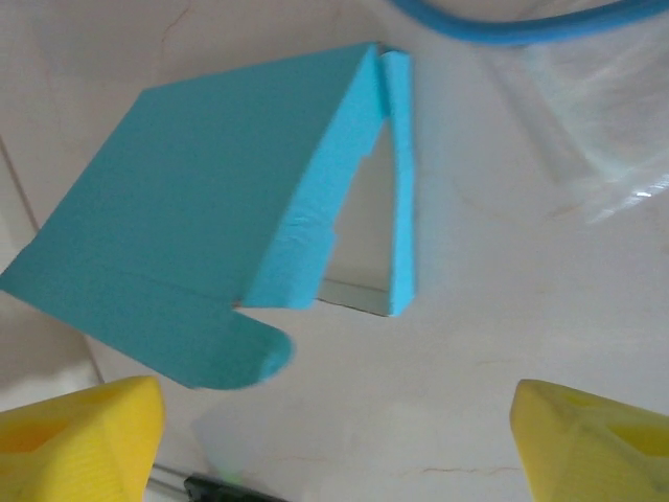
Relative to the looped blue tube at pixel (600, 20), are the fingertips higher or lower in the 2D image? Lower.
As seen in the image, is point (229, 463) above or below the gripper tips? Below.
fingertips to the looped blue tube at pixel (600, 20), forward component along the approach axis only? 103 millimeters.
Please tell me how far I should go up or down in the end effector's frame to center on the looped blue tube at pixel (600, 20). Up: 81 millimeters.
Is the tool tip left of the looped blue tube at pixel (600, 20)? Yes.
